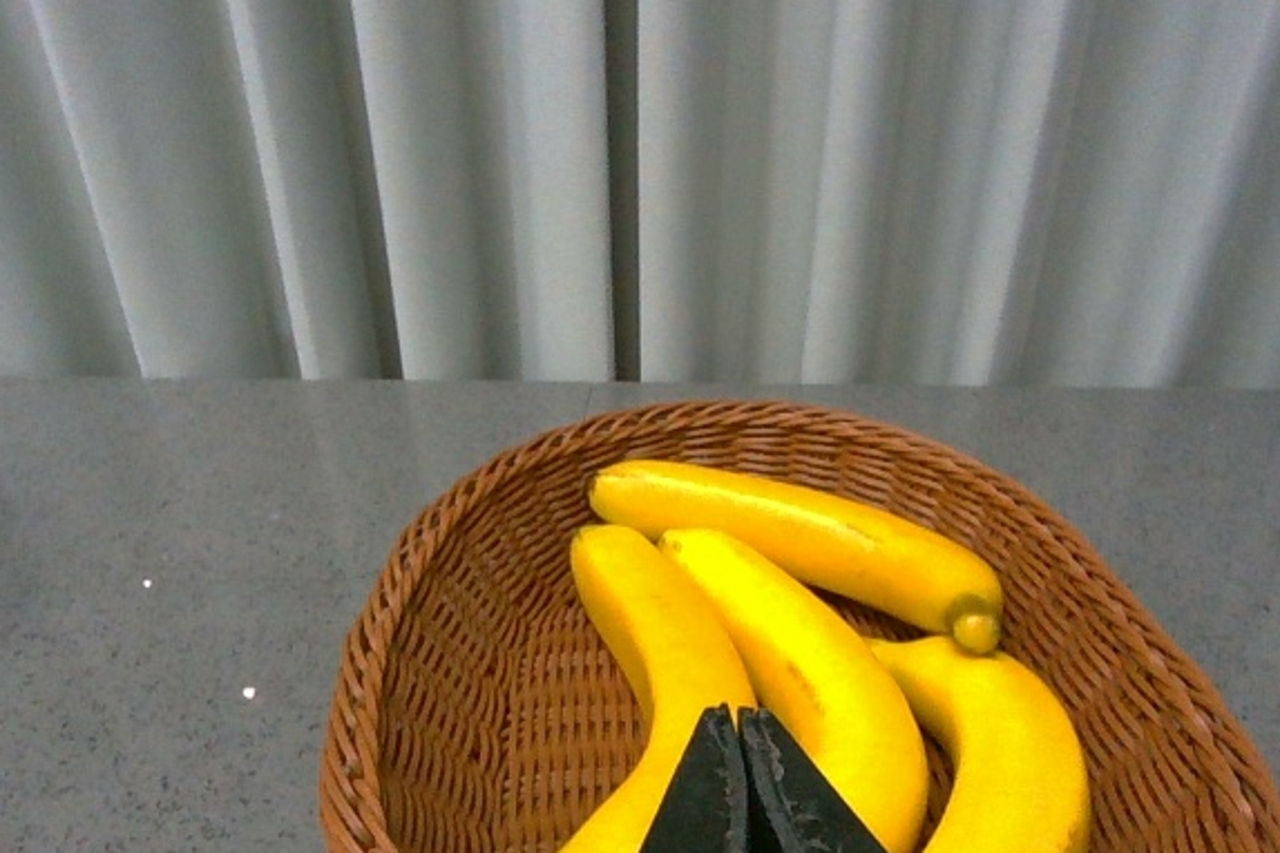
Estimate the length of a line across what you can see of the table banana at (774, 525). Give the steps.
Actual size ~ 17.7 cm
Edges: (609, 467), (1002, 607)
Size in pixels = sqrt((1002 - 609)**2 + (607 - 467)**2) = 417 px
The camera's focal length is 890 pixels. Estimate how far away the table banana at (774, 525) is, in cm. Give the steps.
Distance = focal length * actual size / size in pixels = 890 * 17.7 / 417 = 37.8 cm
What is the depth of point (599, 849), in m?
0.243
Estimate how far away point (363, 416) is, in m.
0.595
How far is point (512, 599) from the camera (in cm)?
37.7
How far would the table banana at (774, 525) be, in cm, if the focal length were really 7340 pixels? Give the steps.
Distance = focal length * actual size / size in pixels = 7340 * 17.7 / 417 = 311.6 cm
